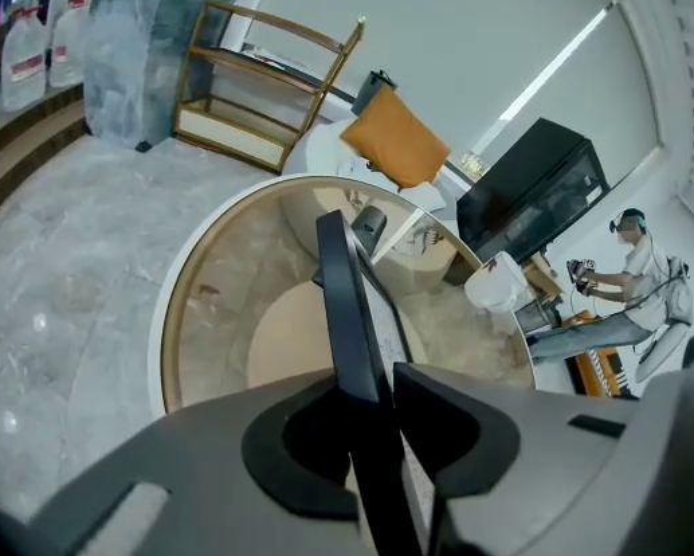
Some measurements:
Q1. Work out how far the surface at (240, 161) is from the camera's viewpoint. Use cm. Reply in plain English.
A1. 88.0 cm, roughly.

Q2. distance from camera to the surface at (545, 194), in cm? Reply in plain English.
A2. About 58.8 cm from the camera.

Q3. Depth reading at the surface at (443, 110), in cm? Reply in plain English.
A3. The depth is 98.7 cm.

Q4. What depth does the camera see the surface at (197, 241) at, in cm? Reply in plain English.
A4. It's 16.8 cm away.

